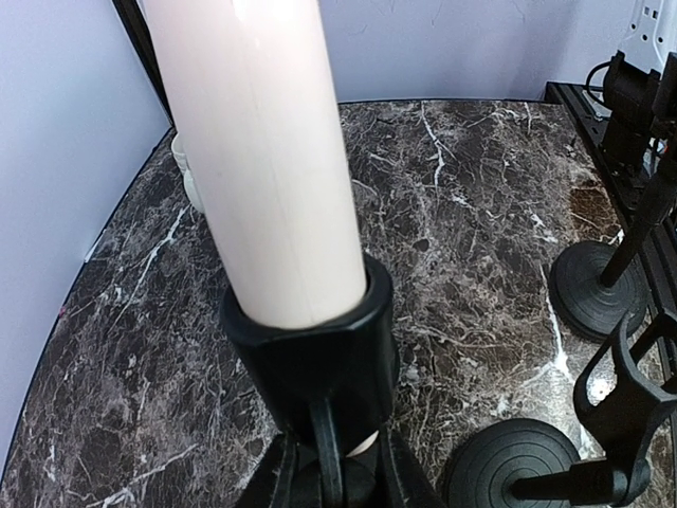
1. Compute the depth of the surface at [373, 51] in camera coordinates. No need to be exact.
54 centimeters
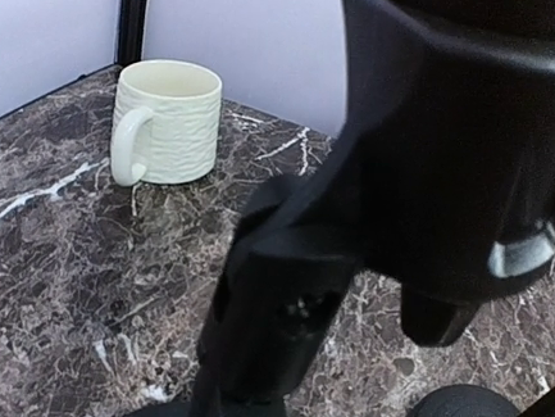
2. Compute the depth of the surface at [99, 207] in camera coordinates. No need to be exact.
34 centimeters
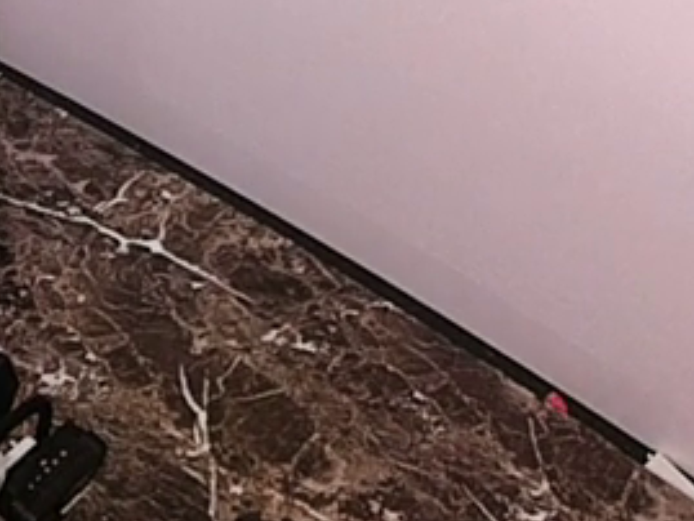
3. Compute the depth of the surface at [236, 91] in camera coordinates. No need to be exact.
76 centimeters
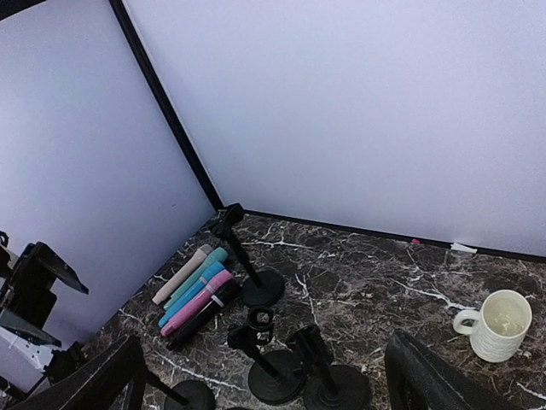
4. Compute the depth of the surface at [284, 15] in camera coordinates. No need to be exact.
50 centimeters
